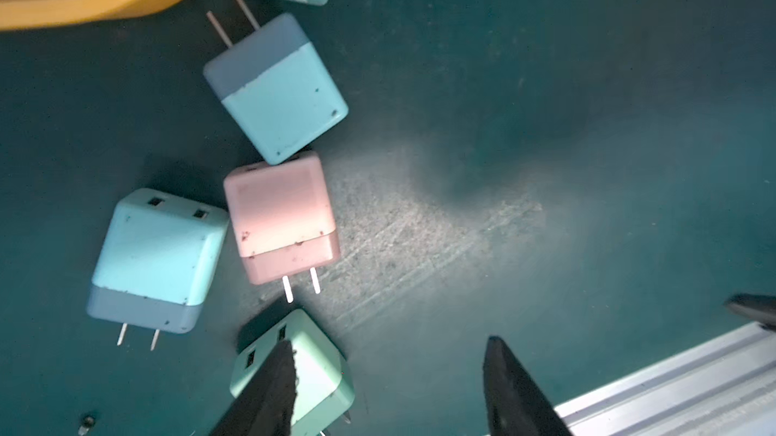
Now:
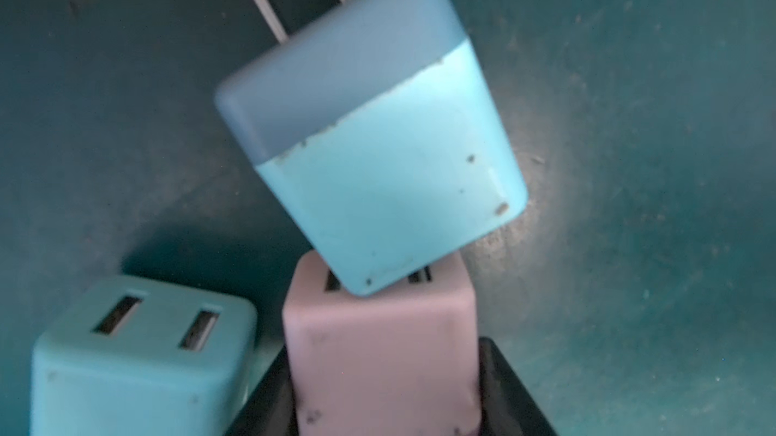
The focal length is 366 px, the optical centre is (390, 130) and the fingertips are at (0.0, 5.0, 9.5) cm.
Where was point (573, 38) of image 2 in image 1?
[371, 46]
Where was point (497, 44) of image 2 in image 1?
[334, 51]
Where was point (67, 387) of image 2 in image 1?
[138, 228]
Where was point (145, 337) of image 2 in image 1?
[175, 210]
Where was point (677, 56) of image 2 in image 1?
[420, 52]
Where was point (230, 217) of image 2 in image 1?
[200, 156]
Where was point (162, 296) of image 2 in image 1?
[175, 200]
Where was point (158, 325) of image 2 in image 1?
[178, 208]
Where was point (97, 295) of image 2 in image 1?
[141, 193]
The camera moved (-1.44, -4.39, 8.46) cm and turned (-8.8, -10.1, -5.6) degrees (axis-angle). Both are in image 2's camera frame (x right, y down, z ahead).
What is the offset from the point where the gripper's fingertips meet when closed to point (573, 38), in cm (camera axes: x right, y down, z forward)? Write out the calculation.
Same point in image 1: (371, 46)
Lens distortion: small
Corrected for the turn = (371, 46) rotated by (8.8, 10.1, 5.6) degrees = (448, -15)
Disparity in x = 448 - 573 = -125 px
Pixels from centre = 448 - 390 = 58 px
Depth = (focal length · move right - pixels from centre · move ahead) / disparity = (366 · (-1.44) - 58 · 8.46) / (-125) = (-527.04 - 490.68) / (-125) = -1017.72 / (-125) = 8.1 cm
Right of the camera ≈ 4.1 cm
Down from the camera ≈ -1.9 cm
Offset = (right, down, depth) - fingertips = (4.1, -1.9, 8.1) - (0.0, 5.0, 9.5) = (4.1, -6.9, -1.4) cm
Would the fingertips close on that exact spot? no
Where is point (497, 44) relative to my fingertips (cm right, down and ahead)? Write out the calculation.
Same point in image 1: (334, 51)
Lens distortion: small
Corrected for the turn = (334, 51) rotated by (8.8, 10.1, 5.6) degrees = (409, -11)
Disparity in x = 409 - 497 = -88 px
Pixels from centre = 409 - 390 = 19 px
Depth = (focal length · move right - pixels from centre · move ahead) / disparity = (366 · (-1.44) - 19 · 8.46) / (-88) = (-527.04 - 160.74) / (-88) = -687.78 / (-88) = 7.8 cm
Right of the camera = (x - centre x) · depth / focal length = (497 - 390) · 7.8 / 366 = 2.3 cm
Down from the camera = (y - centre y) · depth / focal length = (44 - 130) · 7.8 / 366 = -1.8 cm
Offset = (right, down, depth) - fingertips = (2.3, -1.8, 7.8) - (0.0, 5.0, 9.5) = (2.3, -6.8, -1.7) cm
Would the fingertips close on that exact spot? no
